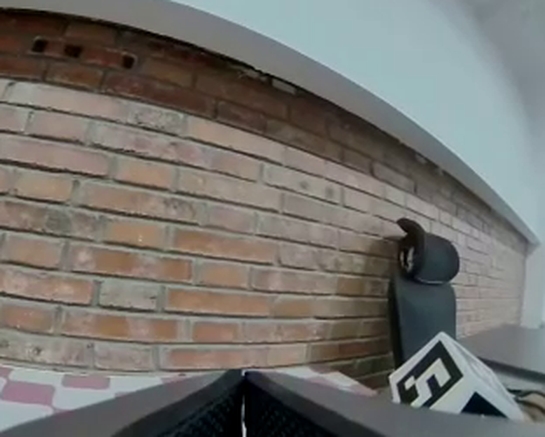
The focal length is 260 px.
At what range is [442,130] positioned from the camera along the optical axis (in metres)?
0.79

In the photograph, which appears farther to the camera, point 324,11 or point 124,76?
point 324,11

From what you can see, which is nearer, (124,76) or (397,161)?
(124,76)

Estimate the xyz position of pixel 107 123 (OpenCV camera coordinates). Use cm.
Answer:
(-31.0, -19.0, 43.6)

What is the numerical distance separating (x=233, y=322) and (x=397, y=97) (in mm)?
704

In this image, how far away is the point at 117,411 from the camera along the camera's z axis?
5.6 cm

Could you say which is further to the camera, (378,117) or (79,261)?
(378,117)

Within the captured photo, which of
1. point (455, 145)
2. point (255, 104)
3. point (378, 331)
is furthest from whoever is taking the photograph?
point (455, 145)

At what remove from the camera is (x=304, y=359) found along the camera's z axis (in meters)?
0.60

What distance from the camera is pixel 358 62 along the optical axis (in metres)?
0.60

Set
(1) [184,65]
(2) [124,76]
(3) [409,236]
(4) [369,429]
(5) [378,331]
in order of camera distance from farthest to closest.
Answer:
(5) [378,331] → (3) [409,236] → (1) [184,65] → (2) [124,76] → (4) [369,429]

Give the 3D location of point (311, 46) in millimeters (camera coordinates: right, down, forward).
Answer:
(91, -372, 525)

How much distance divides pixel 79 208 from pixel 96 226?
1.79 inches

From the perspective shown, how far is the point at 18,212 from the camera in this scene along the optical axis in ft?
1.11

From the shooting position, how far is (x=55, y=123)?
0.39 metres

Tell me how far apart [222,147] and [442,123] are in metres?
0.73

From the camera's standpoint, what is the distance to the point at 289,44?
1.620 ft

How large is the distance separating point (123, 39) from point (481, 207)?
5.541 feet

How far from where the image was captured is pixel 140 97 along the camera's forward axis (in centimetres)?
47.3

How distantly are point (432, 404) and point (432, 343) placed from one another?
2.27 inches

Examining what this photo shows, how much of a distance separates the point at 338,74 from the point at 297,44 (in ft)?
0.37

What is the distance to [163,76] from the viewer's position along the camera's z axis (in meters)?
0.50

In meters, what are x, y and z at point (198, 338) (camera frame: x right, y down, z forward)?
(-0.145, 0.239, 0.478)
